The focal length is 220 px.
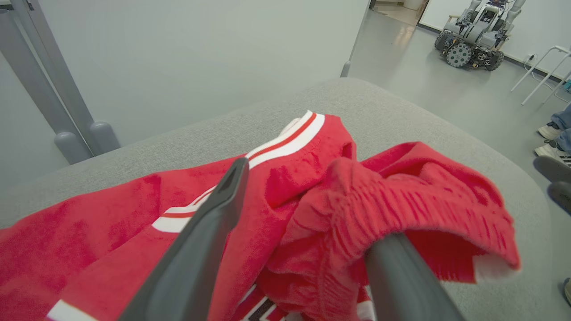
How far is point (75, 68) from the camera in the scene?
402mm

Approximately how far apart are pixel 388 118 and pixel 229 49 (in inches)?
17.51

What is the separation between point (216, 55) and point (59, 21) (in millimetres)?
308

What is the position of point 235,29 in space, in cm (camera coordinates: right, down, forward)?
(-12.8, -32.7, 56.8)

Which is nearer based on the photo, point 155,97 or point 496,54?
point 155,97

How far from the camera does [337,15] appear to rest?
783mm

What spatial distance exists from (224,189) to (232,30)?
59.6 centimetres

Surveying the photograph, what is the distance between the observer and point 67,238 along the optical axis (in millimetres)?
147

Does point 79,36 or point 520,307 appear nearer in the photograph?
point 520,307

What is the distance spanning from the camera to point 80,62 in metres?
0.402

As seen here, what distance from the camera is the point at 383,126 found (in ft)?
1.354

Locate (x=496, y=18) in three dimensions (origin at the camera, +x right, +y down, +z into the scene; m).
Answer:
(2.249, -1.440, 2.170)

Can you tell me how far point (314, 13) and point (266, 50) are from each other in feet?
0.700

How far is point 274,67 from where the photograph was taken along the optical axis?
0.736m

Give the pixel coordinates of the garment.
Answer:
(111, 213)

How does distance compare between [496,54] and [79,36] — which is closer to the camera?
[79,36]

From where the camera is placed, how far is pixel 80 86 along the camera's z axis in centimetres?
42.4

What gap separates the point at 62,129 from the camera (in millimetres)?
444
